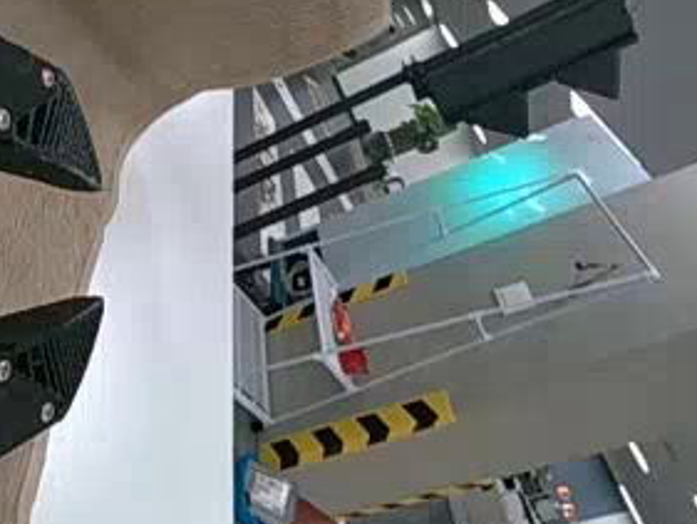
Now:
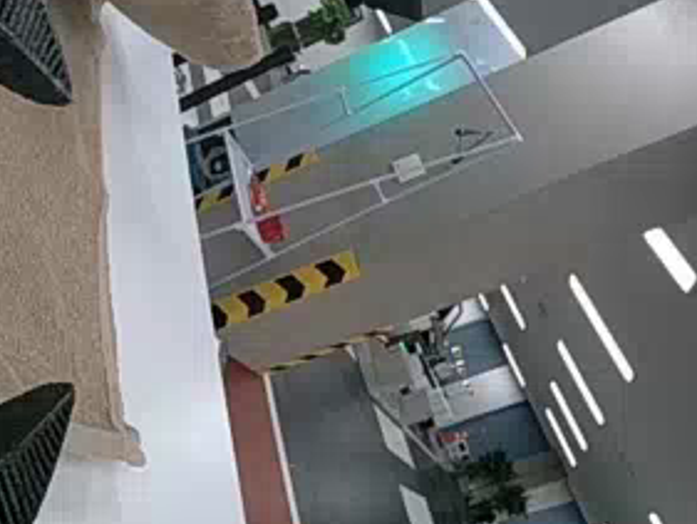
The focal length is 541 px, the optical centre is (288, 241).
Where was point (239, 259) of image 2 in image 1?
[316, 391]
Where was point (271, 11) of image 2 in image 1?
[365, 126]
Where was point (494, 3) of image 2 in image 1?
[607, 121]
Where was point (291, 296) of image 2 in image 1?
[373, 439]
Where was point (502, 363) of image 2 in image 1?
[620, 510]
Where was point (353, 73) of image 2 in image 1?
[452, 190]
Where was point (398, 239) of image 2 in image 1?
[503, 383]
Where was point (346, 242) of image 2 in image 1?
[439, 381]
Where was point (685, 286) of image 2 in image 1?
out of view
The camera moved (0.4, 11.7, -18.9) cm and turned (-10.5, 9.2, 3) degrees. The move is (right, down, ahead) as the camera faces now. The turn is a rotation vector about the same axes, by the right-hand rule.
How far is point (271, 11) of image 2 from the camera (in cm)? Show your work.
In image 1: (365, 126)
Lens distortion: small
Without the rotation = (365, 126) rotated by (10.5, -9.2, -3) degrees = (270, 17)
Disparity in y = 17 − 11 = 6 px, too small to triangulate
Depth by eye ≈ 251.7 cm
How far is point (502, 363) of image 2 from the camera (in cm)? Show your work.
In image 1: (620, 510)
Lens distortion: small
Without the rotation = (620, 510) rotated by (10.5, -9.2, -3) degrees = (503, 367)
Disparity in y = 367 − 363 = 4 px, too small to triangulate
Depth by eye ≈ 1252.4 cm
